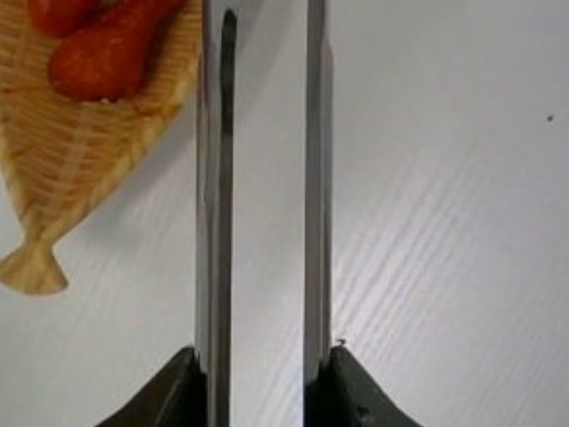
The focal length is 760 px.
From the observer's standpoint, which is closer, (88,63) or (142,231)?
(88,63)

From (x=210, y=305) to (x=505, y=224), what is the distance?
0.459 feet

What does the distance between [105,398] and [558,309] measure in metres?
0.22

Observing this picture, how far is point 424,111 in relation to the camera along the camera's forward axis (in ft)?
1.11

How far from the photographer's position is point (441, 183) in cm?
34.4

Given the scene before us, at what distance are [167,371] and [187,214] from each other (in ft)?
0.75

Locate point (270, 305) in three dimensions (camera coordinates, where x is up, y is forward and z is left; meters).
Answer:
(-0.043, 0.355, 0.006)

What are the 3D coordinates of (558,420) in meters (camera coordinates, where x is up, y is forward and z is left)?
(-0.098, 0.356, -0.130)

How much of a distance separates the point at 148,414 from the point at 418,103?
25.9 cm

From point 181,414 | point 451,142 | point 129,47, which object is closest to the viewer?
point 181,414

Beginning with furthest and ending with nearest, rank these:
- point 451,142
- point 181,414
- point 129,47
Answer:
point 451,142
point 129,47
point 181,414

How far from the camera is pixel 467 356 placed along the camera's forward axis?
13.93 inches

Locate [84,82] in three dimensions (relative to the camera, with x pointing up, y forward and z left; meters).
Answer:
(0.053, 0.314, 0.082)

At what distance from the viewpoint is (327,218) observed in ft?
1.14

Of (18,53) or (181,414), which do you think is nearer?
(181,414)

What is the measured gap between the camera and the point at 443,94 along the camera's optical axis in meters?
0.34

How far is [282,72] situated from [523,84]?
0.10 m

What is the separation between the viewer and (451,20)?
1.096 feet

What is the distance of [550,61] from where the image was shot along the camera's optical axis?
0.33 metres

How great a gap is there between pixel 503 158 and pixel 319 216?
86 millimetres

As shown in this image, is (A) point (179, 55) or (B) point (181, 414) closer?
(B) point (181, 414)

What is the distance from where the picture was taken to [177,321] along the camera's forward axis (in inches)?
14.10

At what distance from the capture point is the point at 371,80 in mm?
339
